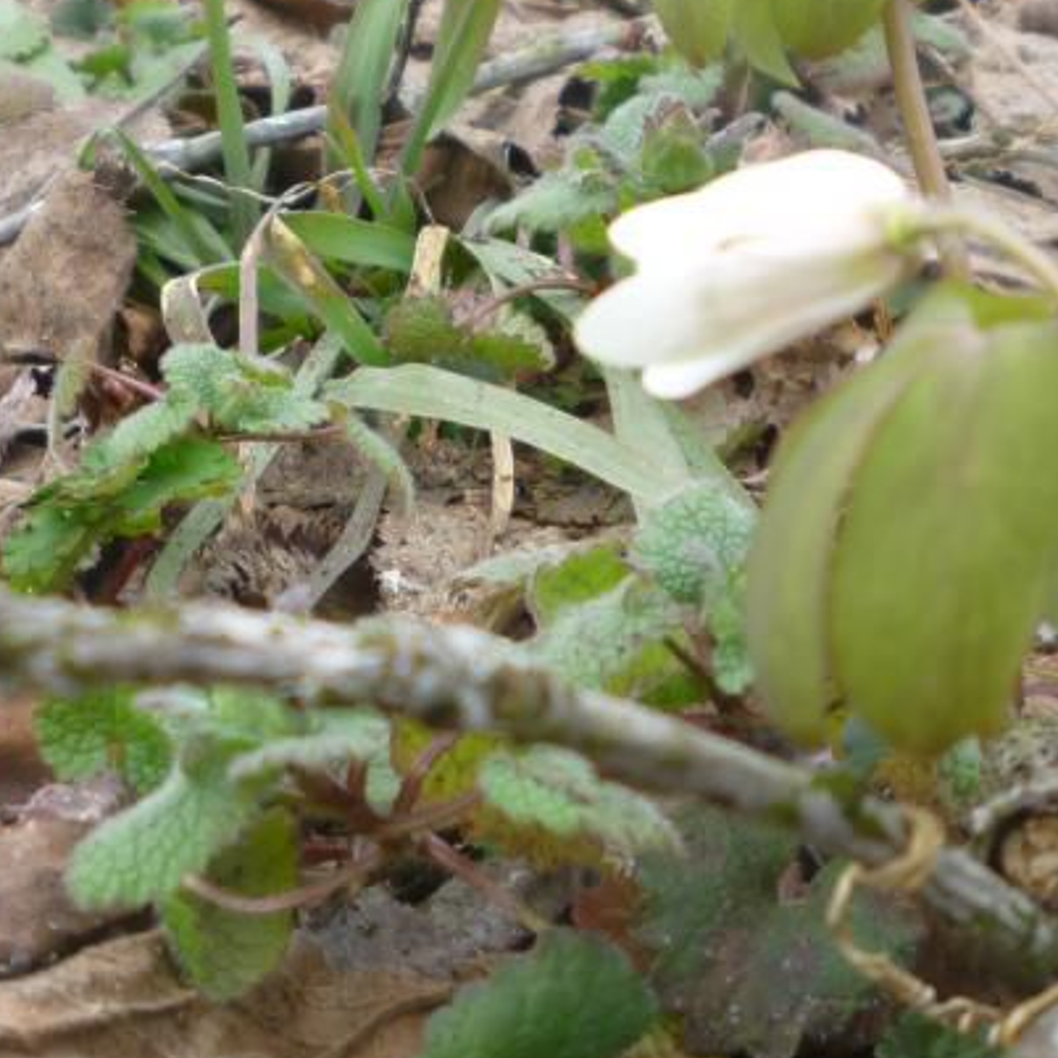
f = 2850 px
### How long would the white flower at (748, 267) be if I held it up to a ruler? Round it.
about 0.02 m

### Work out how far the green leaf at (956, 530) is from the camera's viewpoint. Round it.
about 0.14 m

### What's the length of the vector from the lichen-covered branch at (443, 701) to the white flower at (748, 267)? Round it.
about 0.03 m

